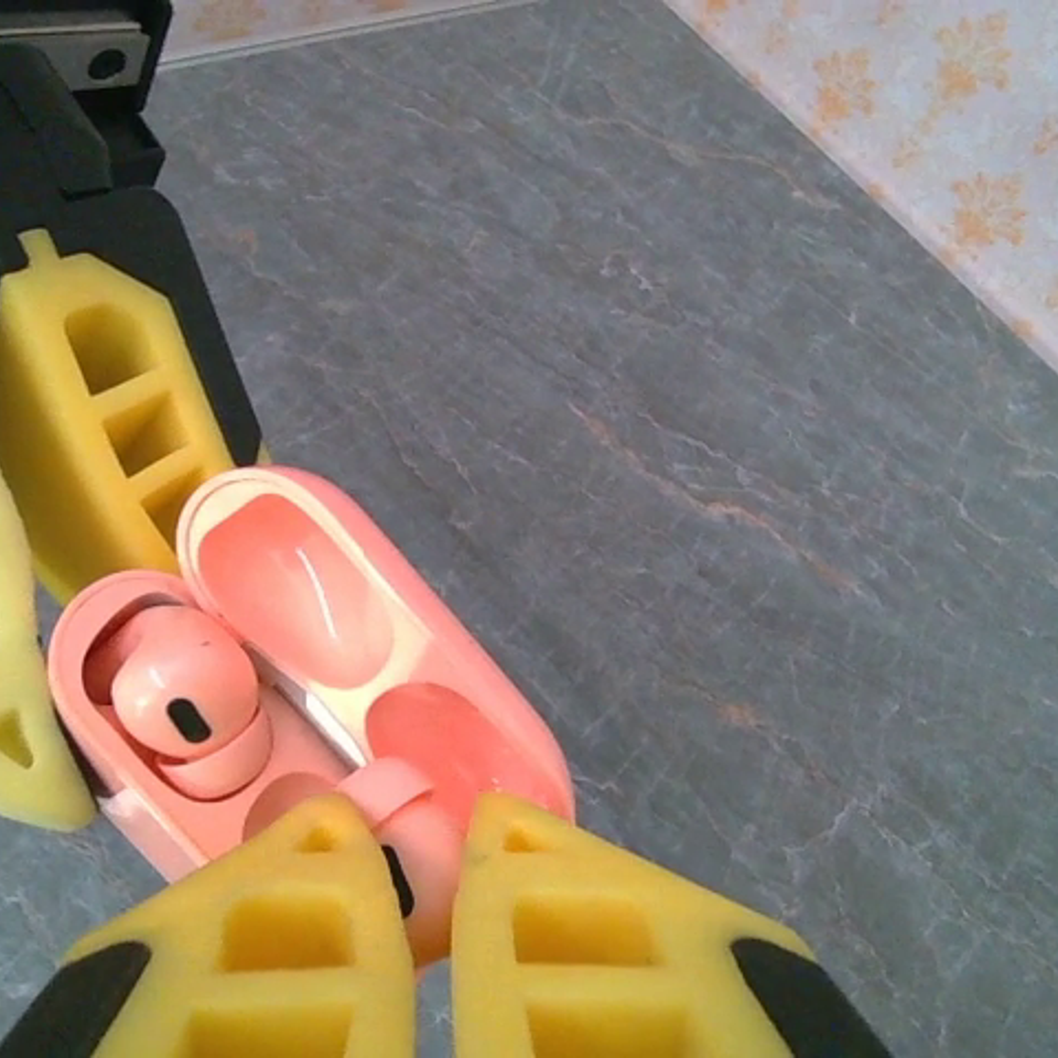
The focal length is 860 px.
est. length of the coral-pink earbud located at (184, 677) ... 0.9 in
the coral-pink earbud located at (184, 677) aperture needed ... 0.6 in
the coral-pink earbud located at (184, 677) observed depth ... 3.7 in
